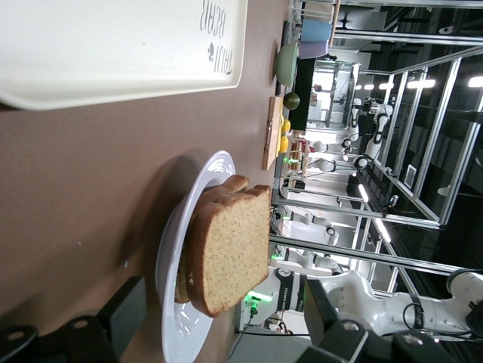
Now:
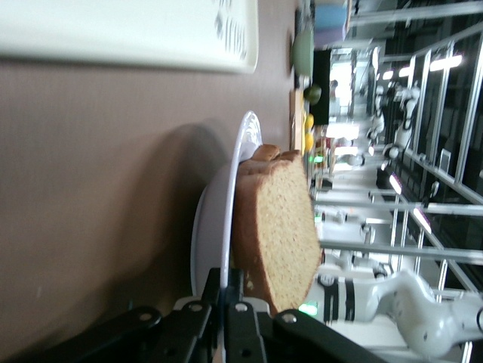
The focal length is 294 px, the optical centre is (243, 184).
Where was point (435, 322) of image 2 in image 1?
[370, 314]
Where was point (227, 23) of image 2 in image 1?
[217, 51]
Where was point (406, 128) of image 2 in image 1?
[376, 141]
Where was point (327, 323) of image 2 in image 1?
[278, 311]
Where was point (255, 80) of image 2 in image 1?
[237, 92]
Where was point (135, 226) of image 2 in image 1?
[136, 207]
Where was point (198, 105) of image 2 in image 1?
[187, 118]
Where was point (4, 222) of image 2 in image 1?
[71, 198]
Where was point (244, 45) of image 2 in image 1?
[230, 66]
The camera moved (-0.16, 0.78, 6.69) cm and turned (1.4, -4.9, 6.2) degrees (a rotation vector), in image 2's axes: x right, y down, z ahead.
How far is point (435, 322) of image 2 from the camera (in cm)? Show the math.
In image 1: (370, 314)
Lens distortion: small
Corrected for the turn = (370, 314) rotated by (-1.4, 4.9, -6.2) degrees = (417, 312)
Parallax in x = 417 - 435 = -18 px
Pixels from centre = 417 - 243 = 174 px
Depth = (focal length * move right - pixels from centre * move ahead) / parallax = (294 * (-0.16) - 174 * 6.69) / (-18) = (-47.04 - 1164.06) / (-18) = -1211.1 / (-18) = 67.3 cm
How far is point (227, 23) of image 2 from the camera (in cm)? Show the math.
In image 1: (217, 51)
Lens distortion: small
Corrected for the turn = (217, 51) rotated by (-1.4, 4.9, -6.2) degrees = (229, 62)
Parallax in y = 62 - 23 = 39 px
Pixels from centre = 62 - 184 = -122 px
Depth = (focal length * move down - pixels from centre * move ahead) / parallax = (294 * 0.78 - (-122) * 6.69) / 39 = (229.32 - (-816.18)) / 39 = 1045.5 / 39 = 26.8 cm
